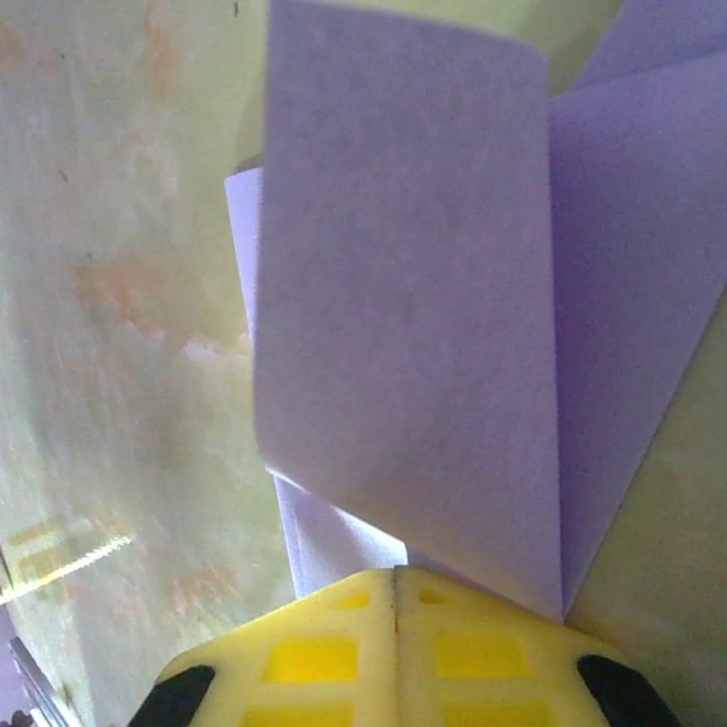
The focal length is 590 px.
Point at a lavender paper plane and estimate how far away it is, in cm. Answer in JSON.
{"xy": [405, 352], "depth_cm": 6.6}
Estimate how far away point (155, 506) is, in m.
0.171
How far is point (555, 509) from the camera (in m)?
0.068
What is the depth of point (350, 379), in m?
0.069
